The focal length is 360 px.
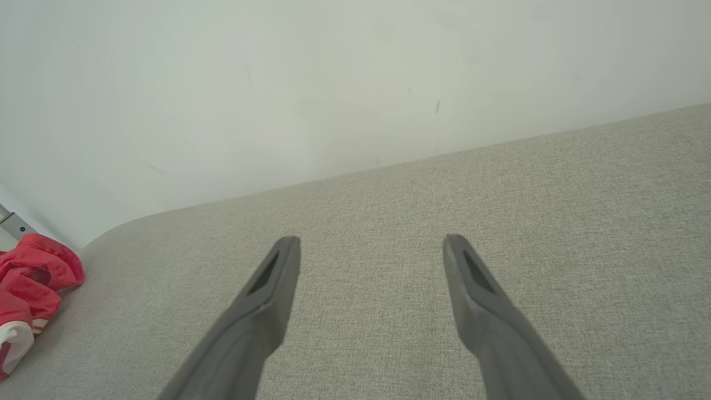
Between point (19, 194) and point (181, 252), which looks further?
point (19, 194)

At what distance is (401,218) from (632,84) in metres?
0.373

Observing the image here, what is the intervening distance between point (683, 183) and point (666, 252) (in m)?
0.073

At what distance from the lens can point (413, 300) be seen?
24.0 cm

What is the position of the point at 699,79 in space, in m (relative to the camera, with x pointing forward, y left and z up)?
(0.404, -0.430, 0.152)

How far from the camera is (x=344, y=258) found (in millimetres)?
302

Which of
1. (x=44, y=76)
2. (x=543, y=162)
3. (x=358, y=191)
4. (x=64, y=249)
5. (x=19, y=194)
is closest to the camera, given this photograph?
(x=543, y=162)

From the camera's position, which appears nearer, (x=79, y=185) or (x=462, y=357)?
(x=462, y=357)

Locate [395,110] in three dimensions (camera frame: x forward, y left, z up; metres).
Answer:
(0.536, -0.061, 0.135)

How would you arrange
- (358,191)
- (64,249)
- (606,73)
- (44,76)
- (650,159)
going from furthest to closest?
1. (44,76)
2. (64,249)
3. (606,73)
4. (358,191)
5. (650,159)

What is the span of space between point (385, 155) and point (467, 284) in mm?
512

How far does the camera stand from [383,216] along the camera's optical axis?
332 millimetres

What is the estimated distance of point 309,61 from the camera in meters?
0.522

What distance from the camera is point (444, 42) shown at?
0.461 meters

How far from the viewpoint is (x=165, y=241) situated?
1.537ft

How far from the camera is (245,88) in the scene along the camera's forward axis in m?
0.575

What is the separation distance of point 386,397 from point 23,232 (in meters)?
1.142

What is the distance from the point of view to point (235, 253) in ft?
1.219

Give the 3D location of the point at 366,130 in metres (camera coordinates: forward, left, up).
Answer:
(0.568, -0.018, 0.110)

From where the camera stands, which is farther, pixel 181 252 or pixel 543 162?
pixel 181 252

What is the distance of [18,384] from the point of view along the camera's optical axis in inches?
13.62

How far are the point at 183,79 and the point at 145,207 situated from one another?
1.194 feet

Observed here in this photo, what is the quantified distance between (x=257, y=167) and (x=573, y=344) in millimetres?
587
